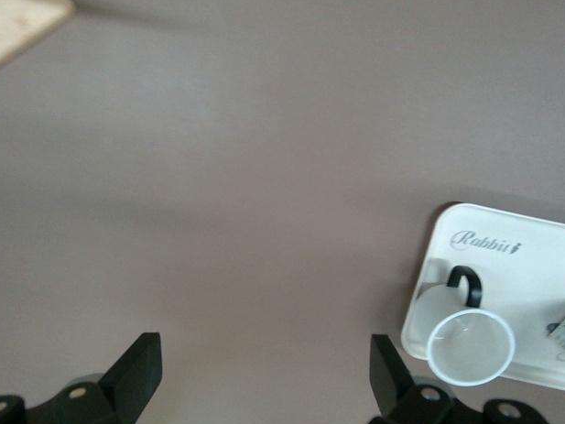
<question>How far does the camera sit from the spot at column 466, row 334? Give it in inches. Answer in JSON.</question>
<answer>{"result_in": 18.5}</answer>
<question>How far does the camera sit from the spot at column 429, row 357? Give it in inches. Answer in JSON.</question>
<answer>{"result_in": 15.7}</answer>
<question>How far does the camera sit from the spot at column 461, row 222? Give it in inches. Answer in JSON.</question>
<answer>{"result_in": 17.6}</answer>
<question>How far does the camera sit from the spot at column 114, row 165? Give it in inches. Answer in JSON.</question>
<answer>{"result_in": 18.5}</answer>
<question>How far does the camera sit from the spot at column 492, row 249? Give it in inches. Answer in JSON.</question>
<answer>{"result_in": 17.8}</answer>
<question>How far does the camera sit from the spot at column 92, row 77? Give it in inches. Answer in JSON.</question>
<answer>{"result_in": 17.8}</answer>
